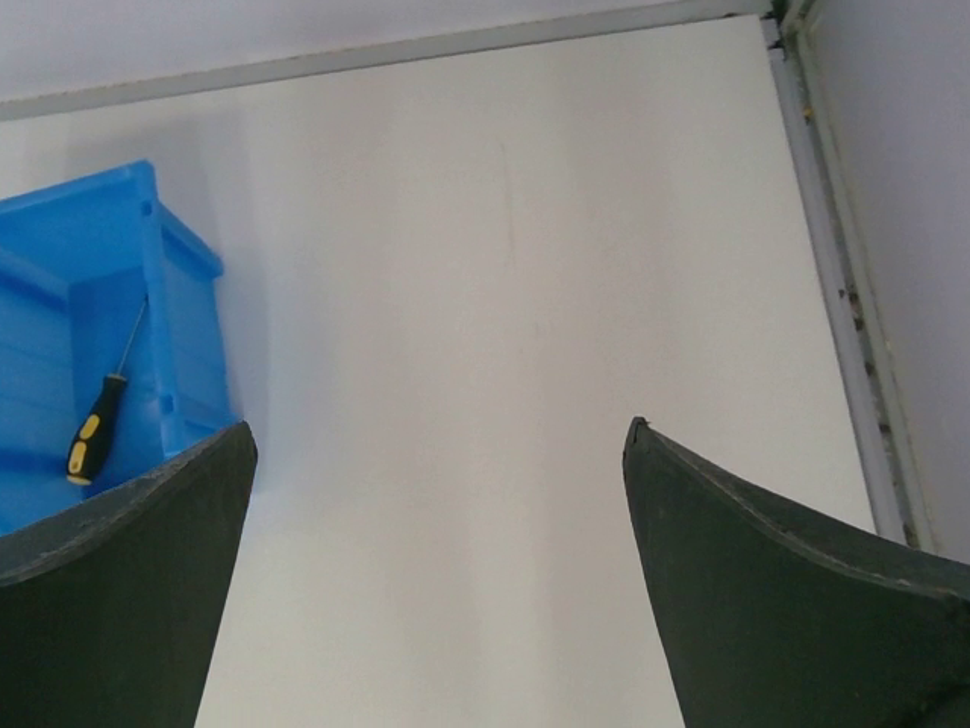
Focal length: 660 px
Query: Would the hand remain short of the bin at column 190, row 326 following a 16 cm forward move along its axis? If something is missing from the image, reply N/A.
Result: yep
